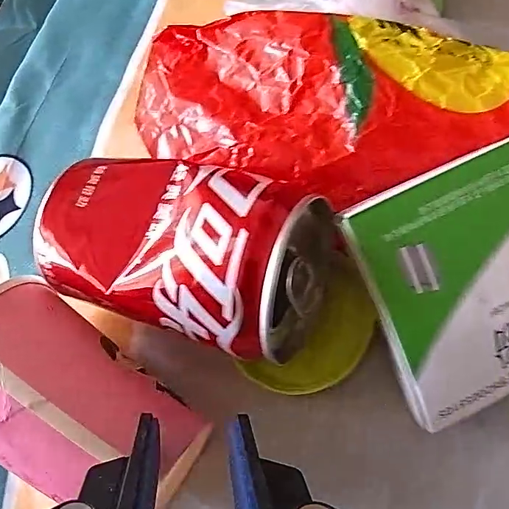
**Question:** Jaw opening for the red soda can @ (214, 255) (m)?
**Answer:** Roughly 0.051 meters

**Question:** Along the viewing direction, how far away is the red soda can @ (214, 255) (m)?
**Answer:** Roughly 0.120 meters

